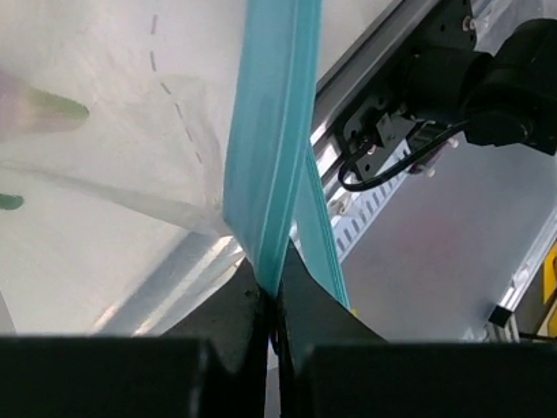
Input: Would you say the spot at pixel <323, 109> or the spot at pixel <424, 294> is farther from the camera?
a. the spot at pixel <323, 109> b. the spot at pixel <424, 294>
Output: b
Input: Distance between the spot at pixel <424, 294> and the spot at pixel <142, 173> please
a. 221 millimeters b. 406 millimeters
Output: b
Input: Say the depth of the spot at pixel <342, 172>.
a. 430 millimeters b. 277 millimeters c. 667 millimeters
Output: a
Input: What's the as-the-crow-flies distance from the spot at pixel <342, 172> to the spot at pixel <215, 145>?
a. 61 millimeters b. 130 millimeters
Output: b
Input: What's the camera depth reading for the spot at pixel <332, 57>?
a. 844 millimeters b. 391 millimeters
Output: b
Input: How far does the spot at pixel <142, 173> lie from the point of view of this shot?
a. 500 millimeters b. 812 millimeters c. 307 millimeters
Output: c
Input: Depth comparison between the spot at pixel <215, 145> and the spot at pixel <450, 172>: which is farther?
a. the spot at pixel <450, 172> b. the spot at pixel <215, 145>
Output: a
